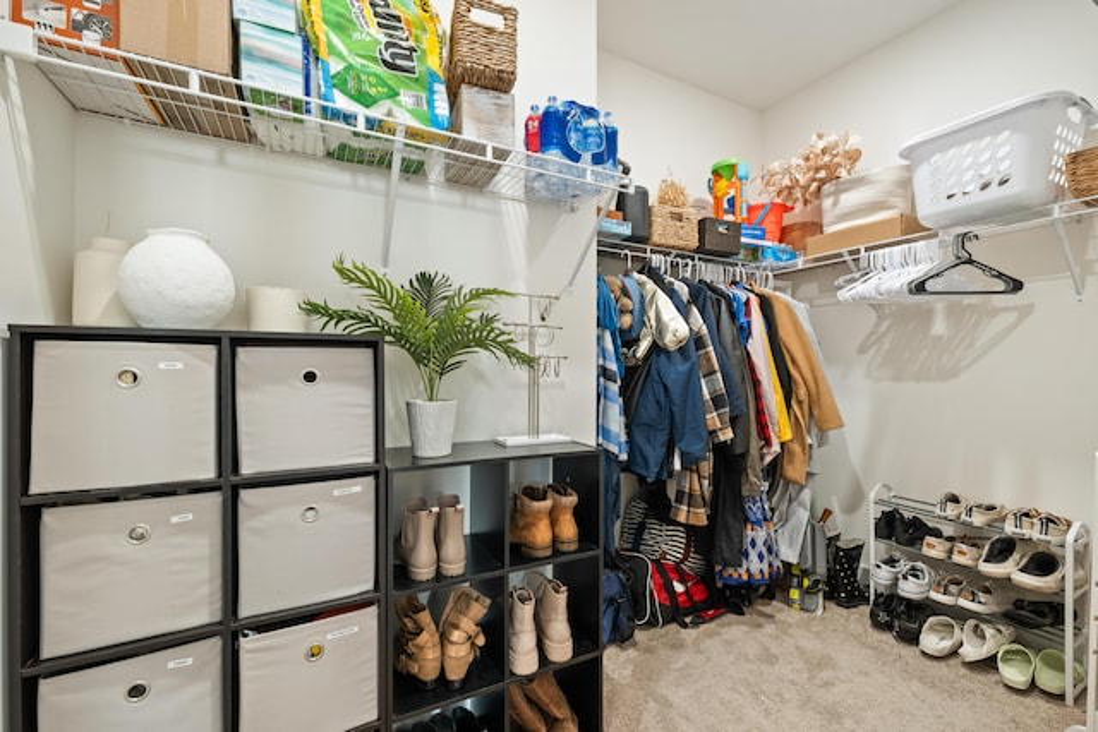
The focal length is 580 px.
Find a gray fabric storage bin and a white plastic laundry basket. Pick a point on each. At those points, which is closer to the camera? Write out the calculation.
Gray fabric storage bin: at (122, 414), depth ≈ 92.5 cm
White plastic laundry basket: at (997, 160), depth ≈ 155.2 cm
Compare the depths: 92.5 < 155.2
Closer to the camera: gray fabric storage bin
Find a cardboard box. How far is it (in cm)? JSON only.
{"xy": [863, 234], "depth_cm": 195.4}
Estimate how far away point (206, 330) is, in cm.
98.5
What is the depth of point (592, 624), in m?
1.319
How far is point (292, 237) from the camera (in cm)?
125.7
